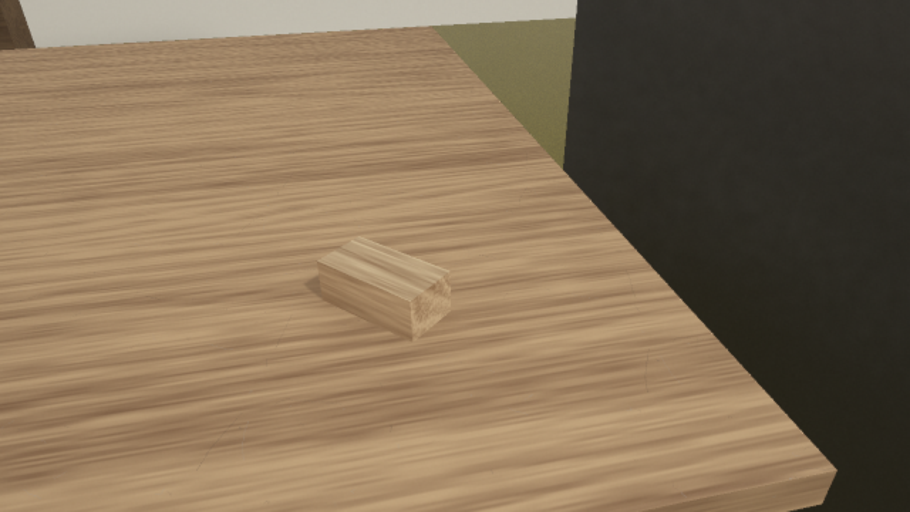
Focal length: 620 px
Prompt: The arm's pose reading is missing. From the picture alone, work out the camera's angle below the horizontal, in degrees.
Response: about 31°

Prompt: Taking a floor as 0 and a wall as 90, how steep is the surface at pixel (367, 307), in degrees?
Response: about 90°

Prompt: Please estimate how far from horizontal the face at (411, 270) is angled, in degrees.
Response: about 0°

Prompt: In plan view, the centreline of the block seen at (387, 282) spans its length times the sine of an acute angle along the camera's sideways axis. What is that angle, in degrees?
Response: about 54°

